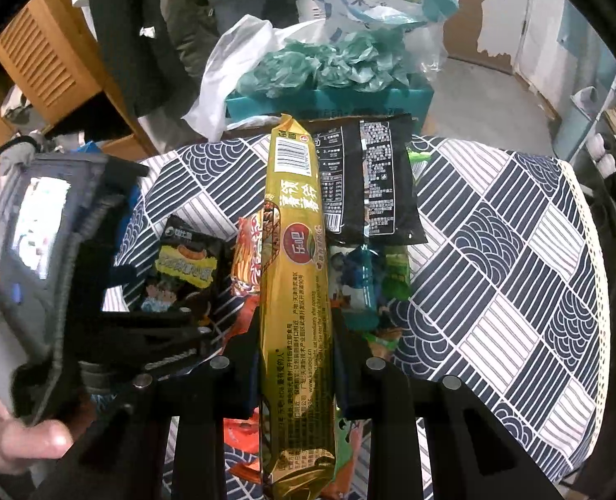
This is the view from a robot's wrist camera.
**Question:** At which pixel can you see a black pack, and how far away, in centimeters?
**Answer:** (366, 182), 15.6 centimetres

**Question:** In terms of depth, which comes first from the camera: point (422, 288) or the white plastic bag at (234, 75)?
**Answer:** It looks like point (422, 288) is nearer.

**Question:** How far away from the viewer does point (263, 81) sit?
**Answer:** Close to 30.8 centimetres.

**Question:** what depth is the long gold snack pack at (296, 273) at
**Answer:** Maybe 10.4 centimetres.

